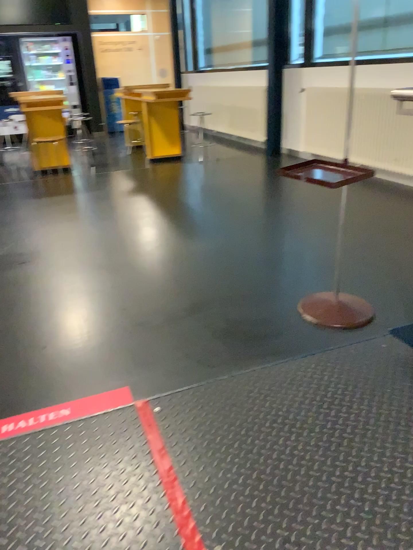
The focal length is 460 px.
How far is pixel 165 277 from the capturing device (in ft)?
8.69

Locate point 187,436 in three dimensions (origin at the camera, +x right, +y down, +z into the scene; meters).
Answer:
(-0.06, 0.54, 1.49)

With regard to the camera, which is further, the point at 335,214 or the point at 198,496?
the point at 335,214

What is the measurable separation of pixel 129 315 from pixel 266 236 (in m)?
1.34

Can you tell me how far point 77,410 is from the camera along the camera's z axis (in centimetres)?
162

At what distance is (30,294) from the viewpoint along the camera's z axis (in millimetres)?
2518

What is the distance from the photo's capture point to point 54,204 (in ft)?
14.3

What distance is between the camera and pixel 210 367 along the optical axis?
1.84 m

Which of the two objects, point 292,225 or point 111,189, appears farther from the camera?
point 111,189

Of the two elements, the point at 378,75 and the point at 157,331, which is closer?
the point at 157,331

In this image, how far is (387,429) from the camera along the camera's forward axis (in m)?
1.47

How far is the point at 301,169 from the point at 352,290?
28.9 inches

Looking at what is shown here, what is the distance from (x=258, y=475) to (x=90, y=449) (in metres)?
0.54

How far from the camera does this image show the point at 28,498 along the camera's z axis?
129 centimetres

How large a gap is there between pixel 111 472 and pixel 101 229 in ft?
7.89

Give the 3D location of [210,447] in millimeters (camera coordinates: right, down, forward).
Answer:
(16, 560, 1437)

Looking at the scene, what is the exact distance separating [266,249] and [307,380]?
137 cm

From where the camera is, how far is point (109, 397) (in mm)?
1688

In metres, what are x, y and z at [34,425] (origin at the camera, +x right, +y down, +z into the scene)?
(-0.58, 0.53, 1.56)

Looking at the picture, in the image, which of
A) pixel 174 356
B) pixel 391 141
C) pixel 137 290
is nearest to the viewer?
pixel 174 356

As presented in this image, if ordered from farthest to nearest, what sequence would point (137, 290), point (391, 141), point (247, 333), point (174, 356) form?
point (391, 141)
point (137, 290)
point (247, 333)
point (174, 356)

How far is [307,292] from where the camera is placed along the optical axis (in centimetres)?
239

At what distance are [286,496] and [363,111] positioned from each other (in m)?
4.23
